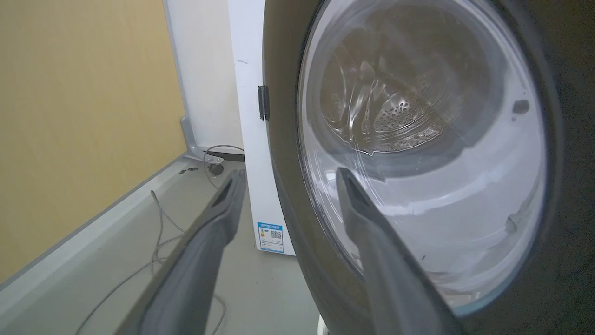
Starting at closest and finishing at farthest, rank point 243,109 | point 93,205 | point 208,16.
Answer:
point 243,109, point 93,205, point 208,16

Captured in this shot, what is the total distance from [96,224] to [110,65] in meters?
0.528

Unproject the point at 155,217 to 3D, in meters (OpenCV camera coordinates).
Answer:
(-0.509, 0.209, 0.832)

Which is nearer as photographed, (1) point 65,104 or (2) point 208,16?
(1) point 65,104

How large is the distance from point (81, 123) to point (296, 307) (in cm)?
80.2

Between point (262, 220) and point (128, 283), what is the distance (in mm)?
415

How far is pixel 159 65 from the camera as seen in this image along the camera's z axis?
2.929 feet

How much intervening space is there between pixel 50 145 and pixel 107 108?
0.195 meters

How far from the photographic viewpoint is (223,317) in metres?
0.530

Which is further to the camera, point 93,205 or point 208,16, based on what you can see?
point 208,16

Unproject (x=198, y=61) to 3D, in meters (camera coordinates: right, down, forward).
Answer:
(-0.408, -0.431, 0.965)

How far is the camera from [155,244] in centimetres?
72.4

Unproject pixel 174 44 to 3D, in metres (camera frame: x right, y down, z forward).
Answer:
(-0.505, -0.495, 0.944)

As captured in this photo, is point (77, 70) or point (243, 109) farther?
point (77, 70)

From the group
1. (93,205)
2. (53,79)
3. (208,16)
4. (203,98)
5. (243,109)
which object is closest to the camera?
(243,109)

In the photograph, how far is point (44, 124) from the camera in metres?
0.568

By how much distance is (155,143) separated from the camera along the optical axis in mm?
929

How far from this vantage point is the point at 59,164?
616 mm

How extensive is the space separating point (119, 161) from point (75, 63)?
326 millimetres

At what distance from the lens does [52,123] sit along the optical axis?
58.6 centimetres

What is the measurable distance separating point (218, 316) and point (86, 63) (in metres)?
0.795

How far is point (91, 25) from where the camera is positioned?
0.636 metres

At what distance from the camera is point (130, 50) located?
767mm
